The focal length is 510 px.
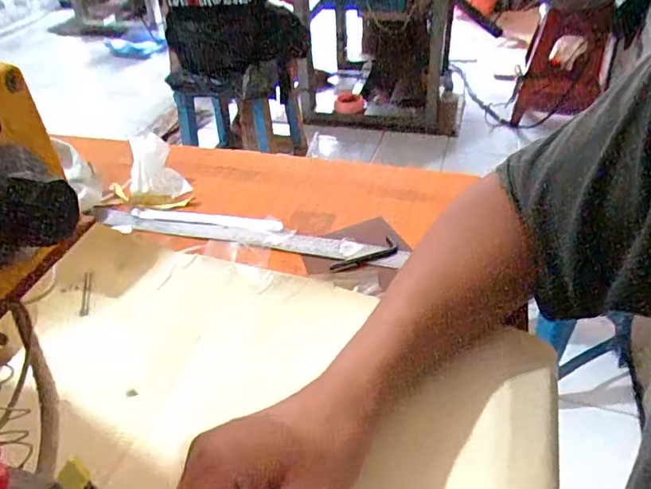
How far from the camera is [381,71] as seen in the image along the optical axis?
2294 mm

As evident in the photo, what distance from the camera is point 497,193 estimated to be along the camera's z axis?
1.372 feet

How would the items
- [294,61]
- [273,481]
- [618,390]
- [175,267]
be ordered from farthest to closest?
[294,61]
[618,390]
[175,267]
[273,481]

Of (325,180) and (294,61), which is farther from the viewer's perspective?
(294,61)

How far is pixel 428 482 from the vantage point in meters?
0.323

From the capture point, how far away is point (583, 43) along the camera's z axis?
2125 mm

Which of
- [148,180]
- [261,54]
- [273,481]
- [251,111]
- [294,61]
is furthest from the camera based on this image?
[294,61]

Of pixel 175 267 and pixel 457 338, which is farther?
pixel 175 267

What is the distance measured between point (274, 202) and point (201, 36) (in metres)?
1.307

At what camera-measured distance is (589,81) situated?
7.323ft

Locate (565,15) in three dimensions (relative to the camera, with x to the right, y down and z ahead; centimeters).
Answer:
(107.2, -102.2, 228.1)

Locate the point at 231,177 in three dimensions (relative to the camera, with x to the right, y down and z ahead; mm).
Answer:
(-113, -81, 619)

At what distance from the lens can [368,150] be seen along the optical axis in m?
2.442

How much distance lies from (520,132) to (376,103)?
0.669m

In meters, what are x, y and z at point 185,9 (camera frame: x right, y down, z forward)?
(-0.434, -0.723, 1.576)

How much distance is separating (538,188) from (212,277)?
277mm

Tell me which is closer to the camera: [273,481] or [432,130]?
[273,481]

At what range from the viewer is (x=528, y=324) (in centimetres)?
40.5

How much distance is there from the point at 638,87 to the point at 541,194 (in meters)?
0.102

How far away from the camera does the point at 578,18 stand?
2293mm

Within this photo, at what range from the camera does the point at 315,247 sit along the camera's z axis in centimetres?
49.9

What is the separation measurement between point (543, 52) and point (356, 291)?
2.156 meters

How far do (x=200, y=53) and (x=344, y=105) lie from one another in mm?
756
